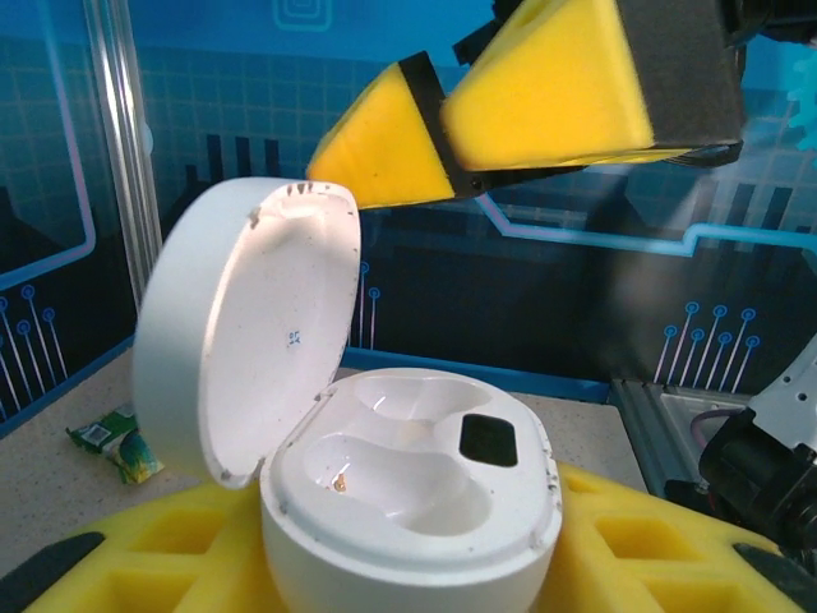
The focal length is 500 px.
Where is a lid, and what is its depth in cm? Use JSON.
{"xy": [199, 328], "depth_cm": 4.9}
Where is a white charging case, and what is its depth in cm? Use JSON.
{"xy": [412, 494], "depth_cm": 5.9}
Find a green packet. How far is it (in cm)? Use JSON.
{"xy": [111, 437], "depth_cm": 52.1}
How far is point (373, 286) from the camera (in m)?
0.743
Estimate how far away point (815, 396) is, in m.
0.360
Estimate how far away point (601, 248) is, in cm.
66.2
